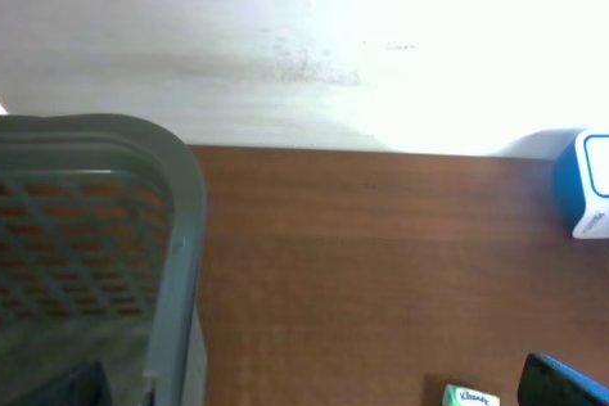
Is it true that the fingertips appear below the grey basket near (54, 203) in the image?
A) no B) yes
B
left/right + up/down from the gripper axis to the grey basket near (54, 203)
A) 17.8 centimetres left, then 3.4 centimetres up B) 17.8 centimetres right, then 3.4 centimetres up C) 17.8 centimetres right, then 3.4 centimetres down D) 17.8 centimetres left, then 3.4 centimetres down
D
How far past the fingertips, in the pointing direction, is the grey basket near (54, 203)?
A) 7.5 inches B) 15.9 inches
A
